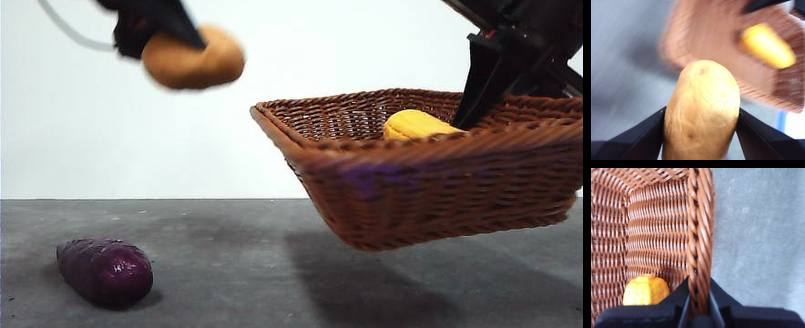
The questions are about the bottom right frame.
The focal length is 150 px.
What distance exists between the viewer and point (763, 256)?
8.82 inches

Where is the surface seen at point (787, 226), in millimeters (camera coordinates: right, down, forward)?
(124, -30, 215)

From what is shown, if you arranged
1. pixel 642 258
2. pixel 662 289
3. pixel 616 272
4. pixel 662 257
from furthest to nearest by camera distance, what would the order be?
pixel 616 272
pixel 642 258
pixel 662 257
pixel 662 289

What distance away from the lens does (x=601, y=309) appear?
0.710 feet

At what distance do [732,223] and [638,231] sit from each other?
14.7 centimetres

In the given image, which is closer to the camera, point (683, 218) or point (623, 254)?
point (683, 218)

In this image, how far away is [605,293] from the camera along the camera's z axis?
0.222m

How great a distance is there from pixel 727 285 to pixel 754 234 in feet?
0.296

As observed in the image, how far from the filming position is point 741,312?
2.19 inches

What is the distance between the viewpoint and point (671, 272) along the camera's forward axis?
18.5 cm

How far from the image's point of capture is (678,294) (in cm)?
9.0

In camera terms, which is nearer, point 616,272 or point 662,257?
point 662,257

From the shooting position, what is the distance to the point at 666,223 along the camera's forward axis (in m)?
0.190

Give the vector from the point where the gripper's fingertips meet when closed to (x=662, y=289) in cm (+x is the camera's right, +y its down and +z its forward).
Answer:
(-4.1, 1.9, 2.8)

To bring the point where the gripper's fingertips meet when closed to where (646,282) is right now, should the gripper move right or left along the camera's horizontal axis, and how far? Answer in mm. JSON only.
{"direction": "left", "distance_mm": 55}

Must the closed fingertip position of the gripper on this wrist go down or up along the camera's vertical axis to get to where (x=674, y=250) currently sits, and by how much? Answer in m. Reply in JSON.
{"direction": "up", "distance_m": 0.022}

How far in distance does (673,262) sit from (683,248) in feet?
0.077

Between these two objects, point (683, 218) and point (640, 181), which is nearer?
point (683, 218)

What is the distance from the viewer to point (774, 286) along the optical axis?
0.699 feet

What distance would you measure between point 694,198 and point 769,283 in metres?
0.179

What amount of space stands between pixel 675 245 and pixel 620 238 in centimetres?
11.2

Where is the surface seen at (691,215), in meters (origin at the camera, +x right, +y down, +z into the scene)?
(-0.006, -0.020, 0.096)

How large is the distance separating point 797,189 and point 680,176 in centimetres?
16.6

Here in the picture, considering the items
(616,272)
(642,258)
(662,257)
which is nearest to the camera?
(662,257)

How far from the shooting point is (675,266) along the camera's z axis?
0.181m

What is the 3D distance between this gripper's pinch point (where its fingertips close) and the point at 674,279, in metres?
0.059

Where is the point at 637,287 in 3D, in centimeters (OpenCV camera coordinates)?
(-6.4, 4.1, 15.4)
